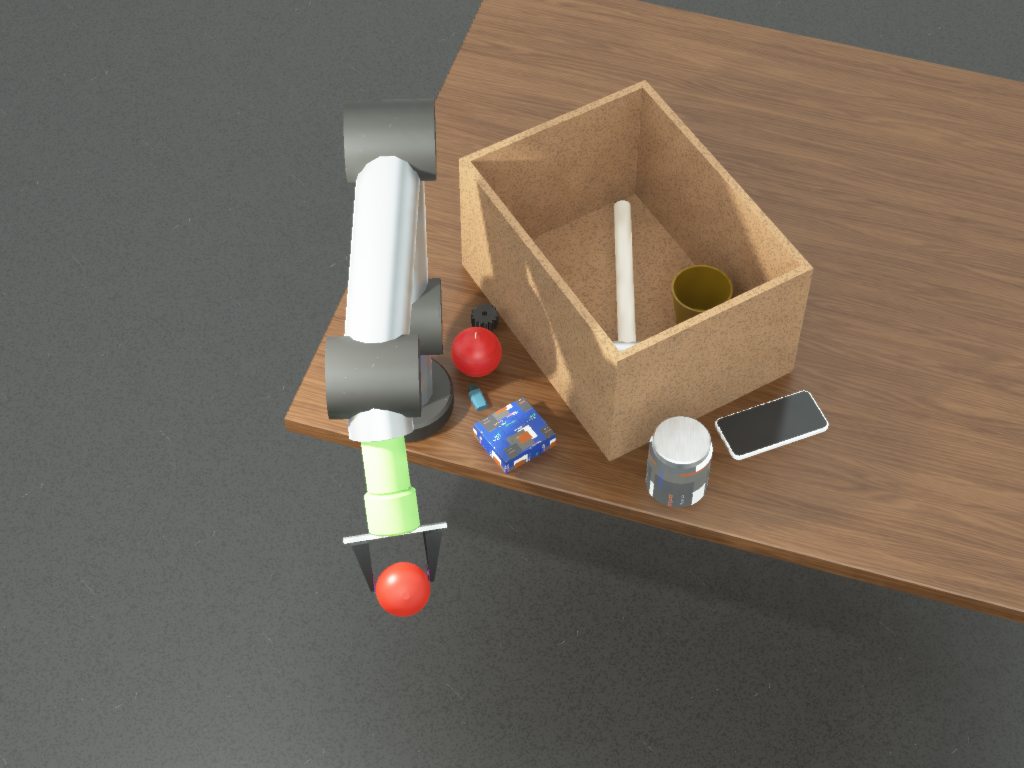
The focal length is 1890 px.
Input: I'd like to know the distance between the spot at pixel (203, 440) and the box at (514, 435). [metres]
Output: 0.98 m.
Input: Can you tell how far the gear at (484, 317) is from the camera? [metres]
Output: 2.65 m.
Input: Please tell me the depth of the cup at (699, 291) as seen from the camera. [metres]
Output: 2.66 m.
